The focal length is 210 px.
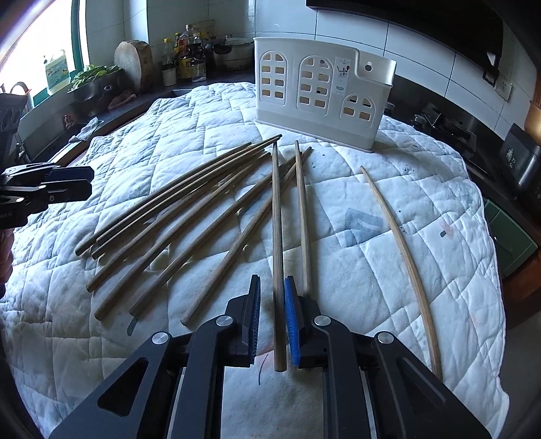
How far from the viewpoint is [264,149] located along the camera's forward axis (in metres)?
0.245

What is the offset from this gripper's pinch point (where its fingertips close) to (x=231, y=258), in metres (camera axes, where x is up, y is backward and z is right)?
(0.016, -0.018, -0.028)

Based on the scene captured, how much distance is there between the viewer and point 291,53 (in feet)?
0.635

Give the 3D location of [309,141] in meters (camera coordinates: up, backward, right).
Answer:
(0.121, -0.265, 0.055)

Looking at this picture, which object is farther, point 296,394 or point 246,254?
point 246,254

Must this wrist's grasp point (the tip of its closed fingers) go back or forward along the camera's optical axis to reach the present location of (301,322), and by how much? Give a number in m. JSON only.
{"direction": "back", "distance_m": 0.050}

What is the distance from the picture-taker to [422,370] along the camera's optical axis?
43 mm

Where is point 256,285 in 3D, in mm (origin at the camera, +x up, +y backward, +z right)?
(-30, -109, -7)

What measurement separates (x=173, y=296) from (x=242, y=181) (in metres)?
0.127

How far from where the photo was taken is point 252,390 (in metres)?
0.095

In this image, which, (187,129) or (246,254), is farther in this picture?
(187,129)

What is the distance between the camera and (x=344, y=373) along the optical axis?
0.161ft

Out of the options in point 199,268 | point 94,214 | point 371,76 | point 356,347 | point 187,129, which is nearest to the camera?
point 356,347

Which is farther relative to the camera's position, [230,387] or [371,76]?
[371,76]

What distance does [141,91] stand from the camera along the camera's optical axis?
0.620 metres

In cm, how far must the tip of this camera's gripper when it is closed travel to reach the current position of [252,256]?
3.2

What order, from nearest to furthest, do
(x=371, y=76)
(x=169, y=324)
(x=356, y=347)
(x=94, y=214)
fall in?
(x=356, y=347) < (x=169, y=324) < (x=94, y=214) < (x=371, y=76)

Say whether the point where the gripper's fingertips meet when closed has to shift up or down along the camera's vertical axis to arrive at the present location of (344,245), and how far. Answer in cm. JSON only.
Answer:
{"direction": "up", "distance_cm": 2.4}

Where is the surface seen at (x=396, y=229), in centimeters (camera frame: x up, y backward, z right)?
(0.0, -16.8, 11.8)

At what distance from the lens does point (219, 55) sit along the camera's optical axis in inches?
27.01

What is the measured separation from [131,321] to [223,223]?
10.8 cm

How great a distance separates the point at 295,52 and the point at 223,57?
813 millimetres

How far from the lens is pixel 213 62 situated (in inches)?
28.40

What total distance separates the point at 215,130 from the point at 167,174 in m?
0.118

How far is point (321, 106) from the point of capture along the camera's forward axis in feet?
0.781

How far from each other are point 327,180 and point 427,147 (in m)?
0.293

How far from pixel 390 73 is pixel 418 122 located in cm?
39.6
